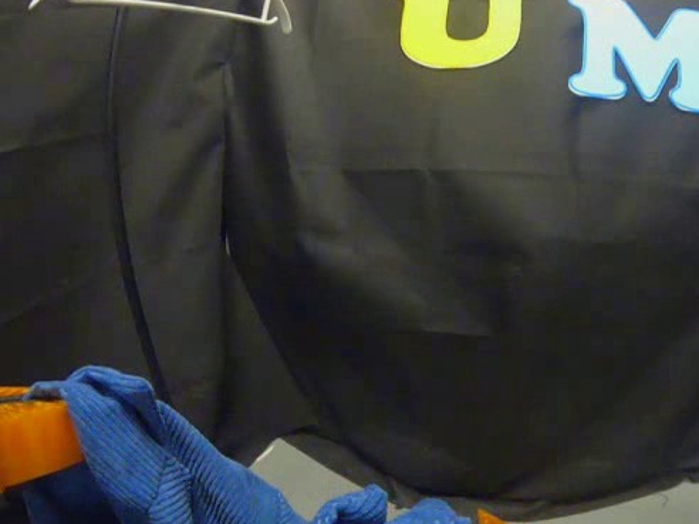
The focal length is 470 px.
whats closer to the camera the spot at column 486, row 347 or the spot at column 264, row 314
the spot at column 486, row 347
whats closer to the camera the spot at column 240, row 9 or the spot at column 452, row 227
the spot at column 452, row 227
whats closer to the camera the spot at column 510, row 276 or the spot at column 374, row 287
the spot at column 510, row 276
